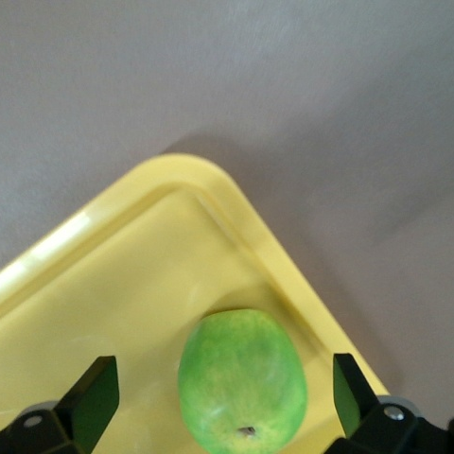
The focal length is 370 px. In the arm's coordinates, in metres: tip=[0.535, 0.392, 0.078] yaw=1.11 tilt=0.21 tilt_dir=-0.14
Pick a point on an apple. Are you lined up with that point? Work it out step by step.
Apple: pixel (243, 378)
Going straight down, the gripper lands at: (223, 280)
Offset right in the image ≈ 0.009 m
Offset up in the image ≈ -0.026 m
Image right, in the arm's axes = (cos(yaw), sin(yaw)) = (cos(1.11), sin(1.11)) = (0.445, 0.896)
Image up, in the arm's axes = (-sin(yaw), cos(yaw)) = (-0.896, 0.445)
Move = offset right × image right + offset up × image up = 0.009 × (0.445, 0.896) + (-0.026) × (-0.896, 0.445) = (0.027, -0.004) m
New position = tip + move = (0.535, 0.392) + (0.027, -0.004) = (0.562, 0.388) m
Length of the move = √(0.027² + (-0.004)²) = 0.027 m
Lined up (within 0.02 m)? 0.027 ≥ 0.02, so no
